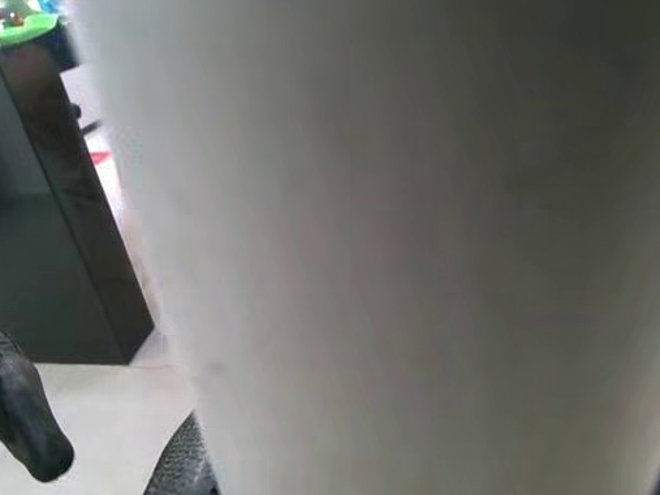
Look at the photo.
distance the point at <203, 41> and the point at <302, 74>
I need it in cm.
0.8
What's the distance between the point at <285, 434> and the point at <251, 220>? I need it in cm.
2.4
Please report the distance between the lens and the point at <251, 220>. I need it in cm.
4.7
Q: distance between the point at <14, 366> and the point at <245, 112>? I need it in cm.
18.7
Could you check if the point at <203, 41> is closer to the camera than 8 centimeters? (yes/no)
yes
